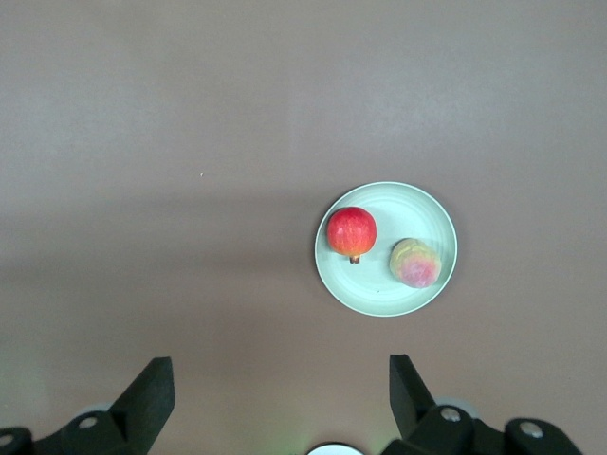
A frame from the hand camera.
check: width of the pomegranate near (x=351, y=229) < 0.17 m? Yes or no?

yes

Give me the width of the green plate near (x=405, y=212), please. [m]

roughly 0.229 m

